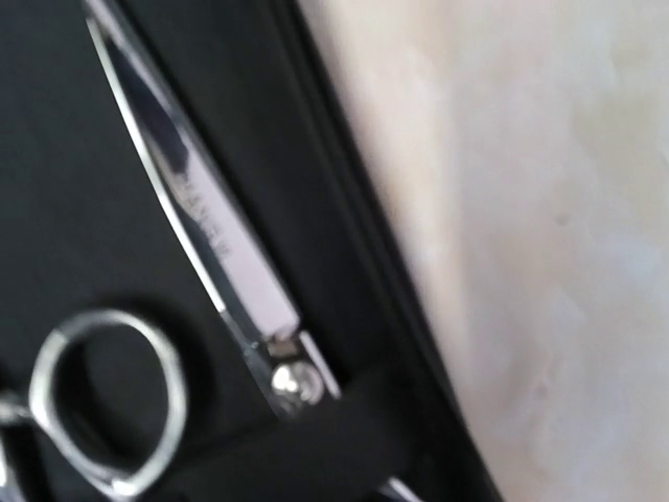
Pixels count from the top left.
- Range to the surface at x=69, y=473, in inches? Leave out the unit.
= 3.1
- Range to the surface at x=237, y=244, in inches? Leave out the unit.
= 3.3
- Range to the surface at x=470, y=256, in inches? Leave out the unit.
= 4.0
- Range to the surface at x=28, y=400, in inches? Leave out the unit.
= 3.1
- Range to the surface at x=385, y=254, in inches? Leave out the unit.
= 3.7
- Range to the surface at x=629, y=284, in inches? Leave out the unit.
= 4.3
